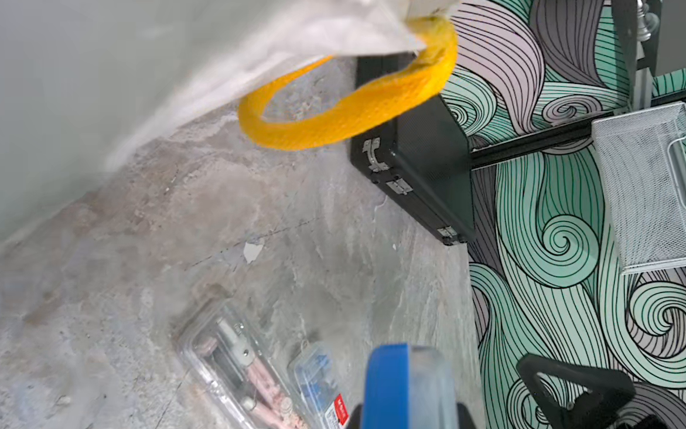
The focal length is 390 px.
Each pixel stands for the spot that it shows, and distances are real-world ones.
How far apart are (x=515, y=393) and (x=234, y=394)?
0.635 metres

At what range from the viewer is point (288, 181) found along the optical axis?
0.393 m

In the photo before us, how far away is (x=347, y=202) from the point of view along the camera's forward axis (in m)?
0.470

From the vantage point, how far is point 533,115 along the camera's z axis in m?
0.763

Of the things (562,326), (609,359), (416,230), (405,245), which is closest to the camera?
(405,245)

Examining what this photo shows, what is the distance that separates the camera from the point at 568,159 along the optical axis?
0.772m

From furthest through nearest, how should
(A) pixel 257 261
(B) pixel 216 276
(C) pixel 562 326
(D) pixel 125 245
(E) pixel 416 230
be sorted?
(C) pixel 562 326 > (E) pixel 416 230 > (A) pixel 257 261 > (B) pixel 216 276 > (D) pixel 125 245

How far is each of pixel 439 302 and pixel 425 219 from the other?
0.436ft

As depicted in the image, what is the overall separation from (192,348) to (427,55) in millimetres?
244

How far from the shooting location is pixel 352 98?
0.456 feet

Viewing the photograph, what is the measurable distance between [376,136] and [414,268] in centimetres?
20.6

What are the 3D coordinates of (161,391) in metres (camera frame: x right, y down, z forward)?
(-0.107, 0.100, 0.269)

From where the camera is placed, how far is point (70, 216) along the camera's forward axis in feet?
0.810

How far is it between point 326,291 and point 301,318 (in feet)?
0.137

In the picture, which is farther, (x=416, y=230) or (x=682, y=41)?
(x=416, y=230)

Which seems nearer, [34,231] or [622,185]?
[34,231]

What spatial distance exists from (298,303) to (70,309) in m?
0.174

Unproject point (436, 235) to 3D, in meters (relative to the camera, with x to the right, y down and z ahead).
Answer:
(0.162, 0.034, 0.655)

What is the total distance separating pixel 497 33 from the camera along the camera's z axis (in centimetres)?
57.8

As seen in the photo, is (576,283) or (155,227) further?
(576,283)

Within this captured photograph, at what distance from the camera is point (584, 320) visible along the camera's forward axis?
694 millimetres

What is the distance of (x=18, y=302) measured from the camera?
0.733ft

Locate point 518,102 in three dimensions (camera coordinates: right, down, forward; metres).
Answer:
(0.352, -0.208, 0.730)
